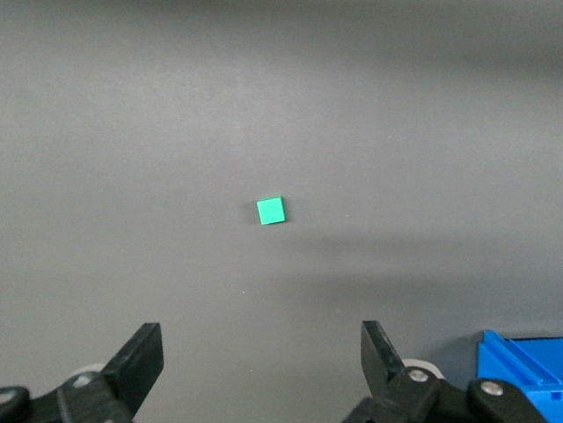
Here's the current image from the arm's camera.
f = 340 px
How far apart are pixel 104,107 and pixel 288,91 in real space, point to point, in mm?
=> 285
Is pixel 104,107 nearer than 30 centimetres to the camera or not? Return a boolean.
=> false
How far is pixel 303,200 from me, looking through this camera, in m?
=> 0.541
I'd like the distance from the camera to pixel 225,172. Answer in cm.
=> 53.8
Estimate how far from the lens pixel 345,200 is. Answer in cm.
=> 53.9
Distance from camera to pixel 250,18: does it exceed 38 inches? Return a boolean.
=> false
